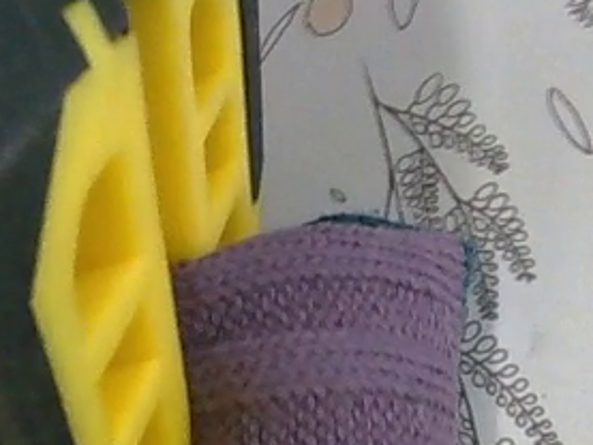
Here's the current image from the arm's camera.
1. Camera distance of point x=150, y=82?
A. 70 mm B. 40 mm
A.
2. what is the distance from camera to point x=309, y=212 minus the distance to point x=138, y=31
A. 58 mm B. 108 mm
A.
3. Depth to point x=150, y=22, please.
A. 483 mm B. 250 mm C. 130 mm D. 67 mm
D.
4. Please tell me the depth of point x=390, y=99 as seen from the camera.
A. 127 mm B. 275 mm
A.
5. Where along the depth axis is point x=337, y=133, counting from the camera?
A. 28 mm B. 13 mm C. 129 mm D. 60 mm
C.
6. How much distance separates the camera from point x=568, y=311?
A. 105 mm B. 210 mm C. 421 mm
A.
